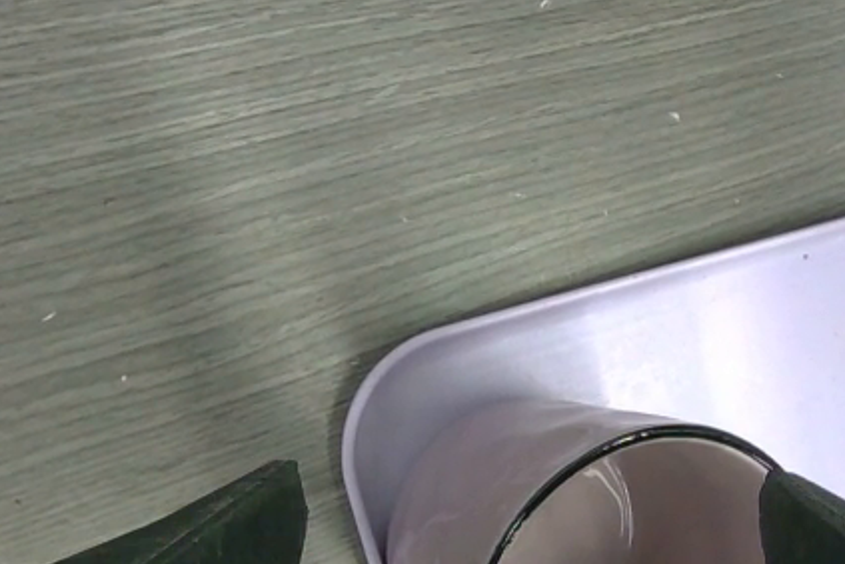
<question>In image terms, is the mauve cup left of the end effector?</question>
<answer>no</answer>
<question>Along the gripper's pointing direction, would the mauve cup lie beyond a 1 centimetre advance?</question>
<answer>yes</answer>
